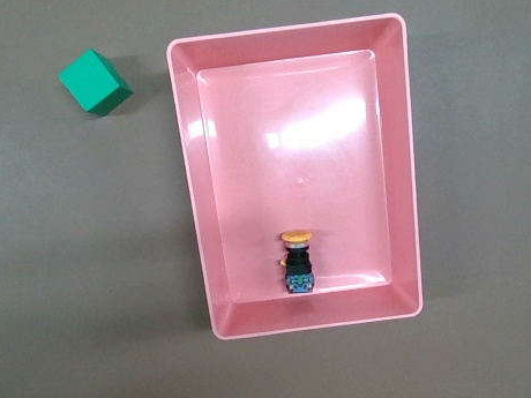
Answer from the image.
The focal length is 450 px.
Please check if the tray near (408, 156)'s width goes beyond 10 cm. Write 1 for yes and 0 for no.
1

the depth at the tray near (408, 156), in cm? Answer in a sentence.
I'd estimate 48.3 cm.

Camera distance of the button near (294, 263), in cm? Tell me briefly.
56.4 cm.

